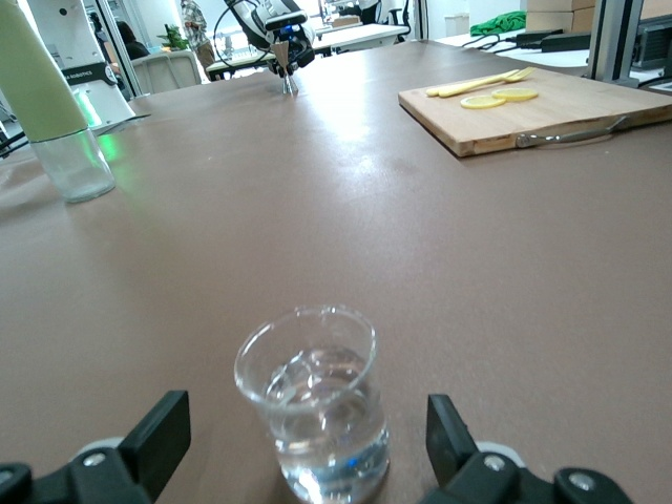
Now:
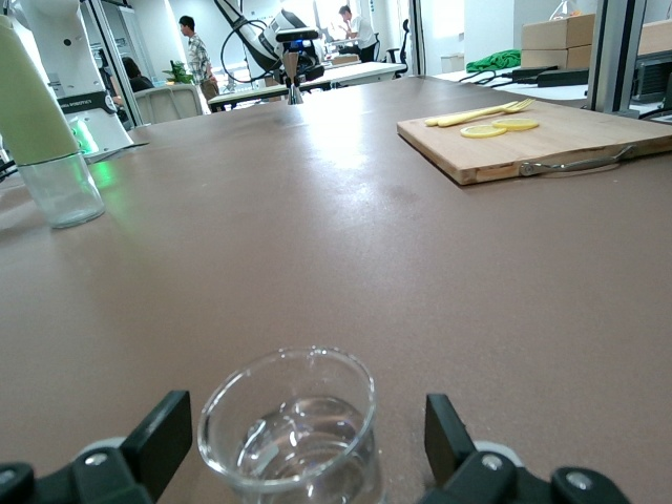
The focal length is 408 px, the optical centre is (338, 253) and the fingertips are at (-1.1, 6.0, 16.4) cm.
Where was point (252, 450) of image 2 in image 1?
[275, 390]
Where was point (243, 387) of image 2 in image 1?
[268, 338]
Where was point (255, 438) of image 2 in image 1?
[278, 380]
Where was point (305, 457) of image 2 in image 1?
[318, 398]
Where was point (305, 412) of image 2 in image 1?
[319, 360]
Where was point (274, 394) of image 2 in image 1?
[293, 345]
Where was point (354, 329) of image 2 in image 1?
[358, 293]
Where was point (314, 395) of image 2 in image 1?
[327, 346]
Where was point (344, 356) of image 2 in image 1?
[351, 313]
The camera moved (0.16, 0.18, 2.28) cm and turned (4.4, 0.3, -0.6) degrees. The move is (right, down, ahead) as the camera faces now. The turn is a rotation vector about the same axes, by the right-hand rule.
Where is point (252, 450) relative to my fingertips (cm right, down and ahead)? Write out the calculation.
Match in image 1: (275, 390)
Lens distortion: small, but the shift is too small to rely on once the turn is undone
Estimated depth ≈ 15.2 cm
Right of the camera = (x - centre x) · depth / focal length = (252 - 338) · 15.2 / 408 = -3.2 cm
Down from the camera = (y - centre y) · depth / focal length = (450 - 253) · 15.2 / 408 = 7.3 cm
From the fingertips = (right, down, depth) - fingertips = (-3.2, 7.3, 15.2) - (-1.1, 6.0, 16.4) = (-2.1, 1.3, -1.2) cm
Is that point where the fingertips would close? maybe
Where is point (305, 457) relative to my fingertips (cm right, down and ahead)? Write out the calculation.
Match in image 1: (318, 398)
Lens distortion: small
With the camera's turn undone = (318, 398) rotated by (-4.4, -0.3, 0.6) degrees = (313, 434)
Shift in y = 434 - 457 = -23 px
Pixels from centre = 434 - 253 = 181 px
Depth = (focal length · move down - pixels from centre · move ahead) / shift = (408 · 0.18 - 181 · 2.28) / (-23) = (73.44 - 412.68) / (-23) = -339.24 / (-23) = 14.7 cm
Right of the camera = (x - centre x) · depth / focal length = (305 - 338) · 14.7 / 408 = -1.2 cm
Down from the camera = (y - centre y) · depth / focal length = (457 - 253) · 14.7 / 408 = 7.3 cm
From the fingertips = (right, down, depth) - fingertips = (-1.2, 7.3, 14.7) - (-1.1, 6.0, 16.4) = (-0.1, 1.3, -1.7) cm
Is that point where the fingertips would close? maybe
